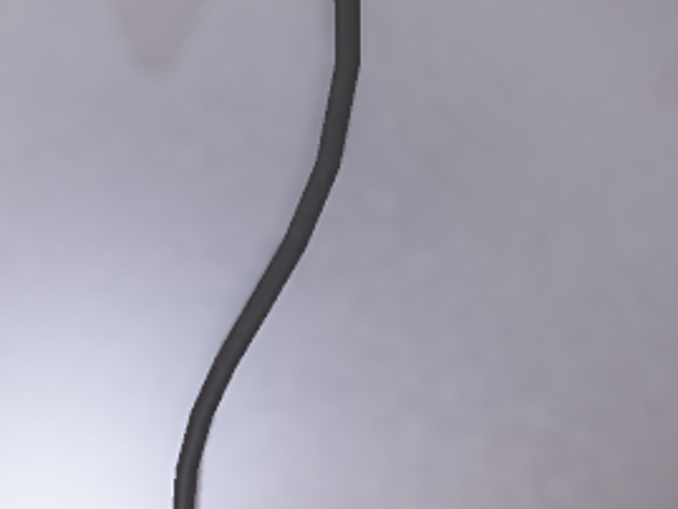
true distance pixel (515, 331) to pixel (91, 434) (centimeters): 9.6
pixel (129, 76) observed depth (centimeters): 15.0
sensor-to-pixel (91, 434) distance (centimeters): 16.3
direct distance pixel (545, 91)–pixel (301, 127) (centimeters): 5.2
